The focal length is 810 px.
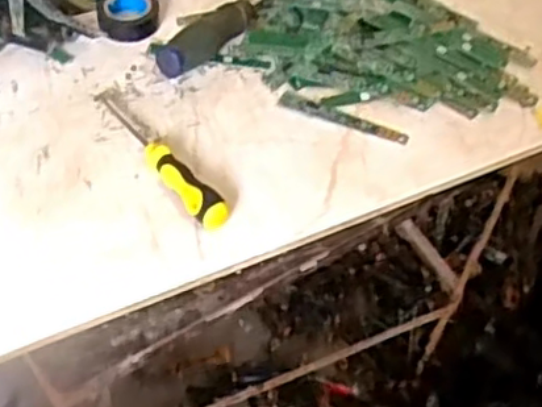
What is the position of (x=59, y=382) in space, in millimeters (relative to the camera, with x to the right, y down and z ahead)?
(-124, 105, 458)

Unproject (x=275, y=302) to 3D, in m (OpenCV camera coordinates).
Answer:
(0.005, 0.124, 1.019)

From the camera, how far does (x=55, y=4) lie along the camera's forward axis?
66.4 cm

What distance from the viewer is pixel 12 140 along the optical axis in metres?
0.57

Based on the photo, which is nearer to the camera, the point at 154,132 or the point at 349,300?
the point at 154,132

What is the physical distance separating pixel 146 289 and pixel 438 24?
33.6 cm

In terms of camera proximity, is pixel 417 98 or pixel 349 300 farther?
pixel 349 300

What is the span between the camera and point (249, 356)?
96.1cm

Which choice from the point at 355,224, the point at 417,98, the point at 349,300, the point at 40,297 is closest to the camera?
the point at 40,297

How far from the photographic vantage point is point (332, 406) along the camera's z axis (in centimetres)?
92.9

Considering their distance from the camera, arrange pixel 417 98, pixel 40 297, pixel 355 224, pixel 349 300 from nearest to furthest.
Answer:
pixel 40 297 → pixel 355 224 → pixel 417 98 → pixel 349 300

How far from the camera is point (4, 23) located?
2.046ft

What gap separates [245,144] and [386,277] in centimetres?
47.9

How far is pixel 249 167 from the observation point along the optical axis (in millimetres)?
576

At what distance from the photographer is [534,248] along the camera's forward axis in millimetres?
1090

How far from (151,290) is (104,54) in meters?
0.23

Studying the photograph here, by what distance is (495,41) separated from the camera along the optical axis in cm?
68.2

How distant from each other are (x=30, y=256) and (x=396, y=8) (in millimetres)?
374

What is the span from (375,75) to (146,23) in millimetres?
184

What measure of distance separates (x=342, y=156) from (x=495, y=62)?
158 millimetres

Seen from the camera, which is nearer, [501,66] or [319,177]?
[319,177]

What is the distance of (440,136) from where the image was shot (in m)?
0.62

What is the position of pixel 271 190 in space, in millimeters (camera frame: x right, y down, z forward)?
(0, -9, 562)
